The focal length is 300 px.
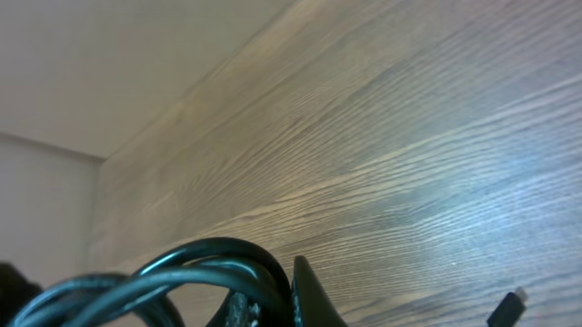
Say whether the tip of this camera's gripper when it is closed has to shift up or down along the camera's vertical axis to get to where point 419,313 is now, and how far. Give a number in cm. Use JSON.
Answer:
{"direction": "down", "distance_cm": 12.7}

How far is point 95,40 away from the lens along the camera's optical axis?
1.996ft

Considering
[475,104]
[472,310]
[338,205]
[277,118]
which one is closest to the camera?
[472,310]

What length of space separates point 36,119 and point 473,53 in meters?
1.019

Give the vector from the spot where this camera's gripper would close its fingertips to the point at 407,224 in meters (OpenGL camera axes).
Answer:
(0.138, -0.038, -0.248)

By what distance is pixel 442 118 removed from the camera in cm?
34.8

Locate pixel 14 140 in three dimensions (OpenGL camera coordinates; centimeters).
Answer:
(-82.2, 6.5, -87.7)

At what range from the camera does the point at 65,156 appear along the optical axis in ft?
3.183

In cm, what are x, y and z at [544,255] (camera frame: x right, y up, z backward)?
(22.9, -8.4, -26.3)

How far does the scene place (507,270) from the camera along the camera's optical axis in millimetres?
275

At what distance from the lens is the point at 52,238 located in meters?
0.864

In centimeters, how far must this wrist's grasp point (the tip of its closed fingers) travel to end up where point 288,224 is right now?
36.1

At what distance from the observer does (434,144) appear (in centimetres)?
34.6

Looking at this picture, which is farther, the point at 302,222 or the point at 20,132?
the point at 20,132

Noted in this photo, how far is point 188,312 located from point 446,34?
61.1cm

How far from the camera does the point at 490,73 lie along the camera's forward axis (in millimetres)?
326

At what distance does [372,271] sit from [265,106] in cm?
33.8

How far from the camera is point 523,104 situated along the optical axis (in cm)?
30.1

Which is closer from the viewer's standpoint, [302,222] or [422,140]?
[422,140]

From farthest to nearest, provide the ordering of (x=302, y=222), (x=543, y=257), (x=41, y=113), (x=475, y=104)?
(x=41, y=113), (x=302, y=222), (x=475, y=104), (x=543, y=257)

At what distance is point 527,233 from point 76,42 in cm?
80.7

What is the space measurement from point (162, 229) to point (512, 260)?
0.639 metres

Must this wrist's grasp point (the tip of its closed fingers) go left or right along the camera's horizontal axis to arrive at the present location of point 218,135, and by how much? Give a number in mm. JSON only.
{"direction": "left", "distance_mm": 148}

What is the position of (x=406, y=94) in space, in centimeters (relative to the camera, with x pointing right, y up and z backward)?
(15.2, 8.7, -38.3)

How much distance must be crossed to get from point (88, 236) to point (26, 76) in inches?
20.02

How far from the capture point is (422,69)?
37.8 centimetres

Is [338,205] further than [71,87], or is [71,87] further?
[71,87]
